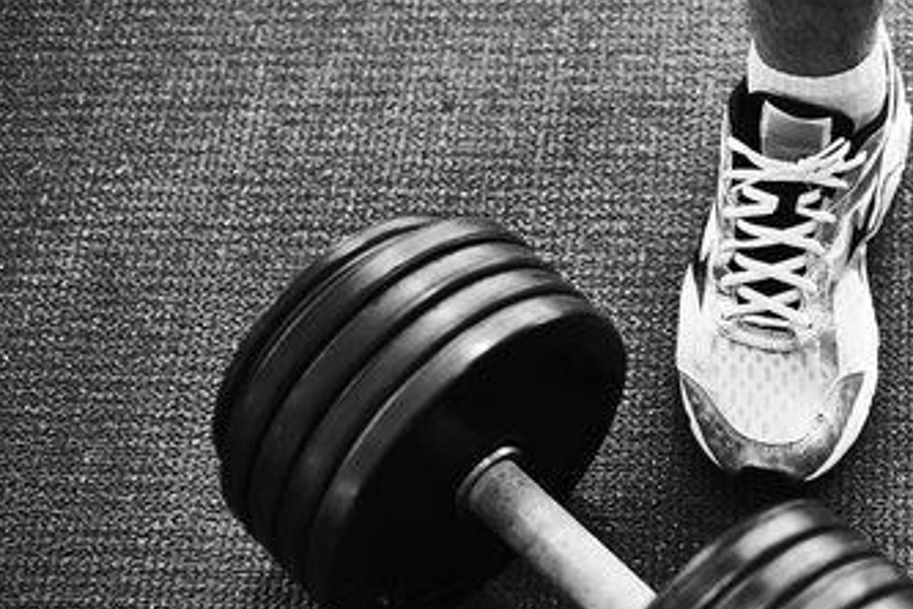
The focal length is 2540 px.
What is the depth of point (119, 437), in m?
1.39
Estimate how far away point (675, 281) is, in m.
1.42
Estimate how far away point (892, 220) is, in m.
1.44
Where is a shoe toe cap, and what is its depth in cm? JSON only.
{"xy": [788, 437], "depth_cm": 133.5}
